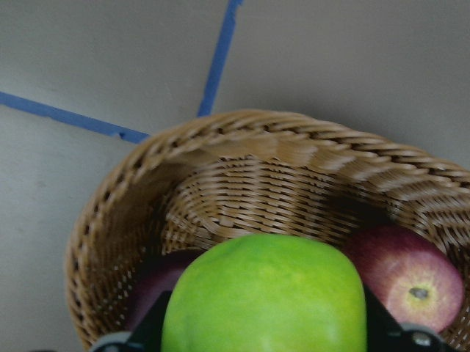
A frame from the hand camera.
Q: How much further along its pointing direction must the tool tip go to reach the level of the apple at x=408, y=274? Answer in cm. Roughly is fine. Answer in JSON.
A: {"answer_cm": 6}
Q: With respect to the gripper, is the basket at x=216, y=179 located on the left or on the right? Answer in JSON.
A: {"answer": "left"}
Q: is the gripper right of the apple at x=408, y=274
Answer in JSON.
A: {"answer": false}
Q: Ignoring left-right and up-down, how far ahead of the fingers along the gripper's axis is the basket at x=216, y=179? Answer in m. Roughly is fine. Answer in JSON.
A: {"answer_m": 0.11}
